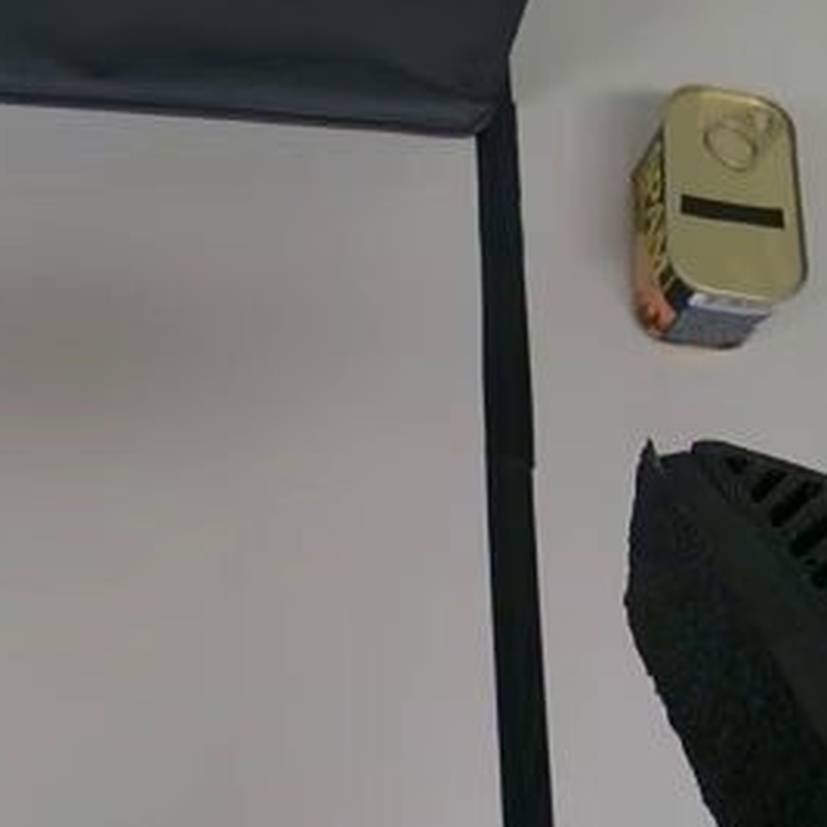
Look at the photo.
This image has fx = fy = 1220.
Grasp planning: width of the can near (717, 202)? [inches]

2.5 in

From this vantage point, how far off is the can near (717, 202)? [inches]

18.9 in

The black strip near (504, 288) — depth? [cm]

51.0 cm

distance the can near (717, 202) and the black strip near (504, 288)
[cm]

9.1 cm

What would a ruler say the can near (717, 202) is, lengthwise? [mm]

108 mm

